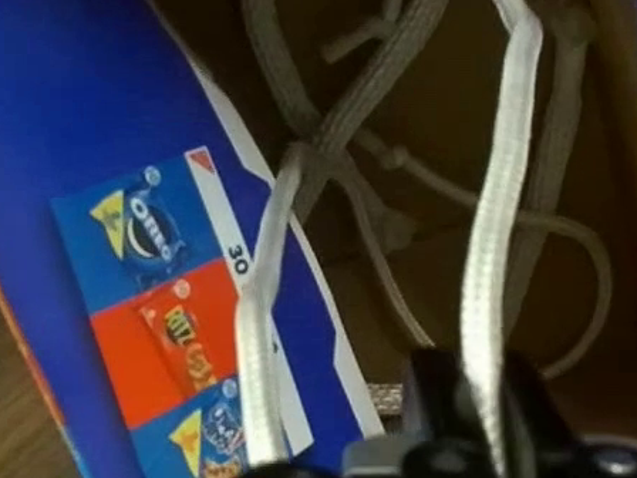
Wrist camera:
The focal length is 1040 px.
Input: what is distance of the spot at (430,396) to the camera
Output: 5.9 inches.
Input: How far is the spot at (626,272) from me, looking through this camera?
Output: 17.4 inches.
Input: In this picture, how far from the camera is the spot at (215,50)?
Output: 16.6 inches.
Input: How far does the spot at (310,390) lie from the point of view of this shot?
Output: 10.7 inches.
